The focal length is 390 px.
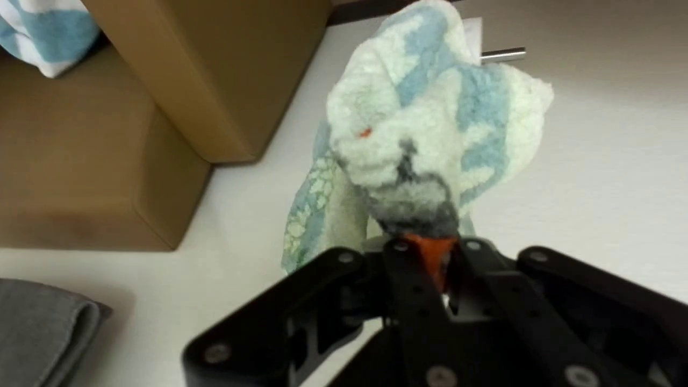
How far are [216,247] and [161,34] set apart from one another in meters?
0.312

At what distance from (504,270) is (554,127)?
1.827 ft

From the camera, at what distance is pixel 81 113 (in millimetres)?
630

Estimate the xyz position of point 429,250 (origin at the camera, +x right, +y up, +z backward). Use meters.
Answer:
(0.028, -0.019, -0.134)

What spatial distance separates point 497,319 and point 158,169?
61.9 centimetres

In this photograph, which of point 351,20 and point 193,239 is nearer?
point 193,239

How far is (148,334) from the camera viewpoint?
1.782 feet

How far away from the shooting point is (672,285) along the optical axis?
15.86 inches

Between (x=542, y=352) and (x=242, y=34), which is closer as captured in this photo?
(x=542, y=352)

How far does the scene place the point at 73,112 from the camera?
638mm

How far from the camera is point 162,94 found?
1.926ft

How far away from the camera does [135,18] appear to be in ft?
1.626

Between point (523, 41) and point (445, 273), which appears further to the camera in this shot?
point (523, 41)

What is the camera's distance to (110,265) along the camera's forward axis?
66.0 cm

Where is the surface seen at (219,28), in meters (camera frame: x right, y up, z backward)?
(-0.193, 0.251, -0.596)

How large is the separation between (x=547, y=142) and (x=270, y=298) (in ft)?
1.874

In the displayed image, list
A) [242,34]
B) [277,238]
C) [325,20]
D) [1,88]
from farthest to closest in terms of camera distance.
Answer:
1. [325,20]
2. [1,88]
3. [242,34]
4. [277,238]

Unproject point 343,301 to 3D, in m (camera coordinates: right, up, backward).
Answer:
(-0.001, -0.033, -0.120)

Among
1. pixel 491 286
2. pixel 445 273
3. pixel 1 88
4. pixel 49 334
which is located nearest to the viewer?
pixel 491 286

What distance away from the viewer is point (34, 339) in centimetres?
44.7

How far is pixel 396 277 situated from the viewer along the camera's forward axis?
0.344ft

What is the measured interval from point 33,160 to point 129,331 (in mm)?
325

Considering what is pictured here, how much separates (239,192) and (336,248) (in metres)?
0.599
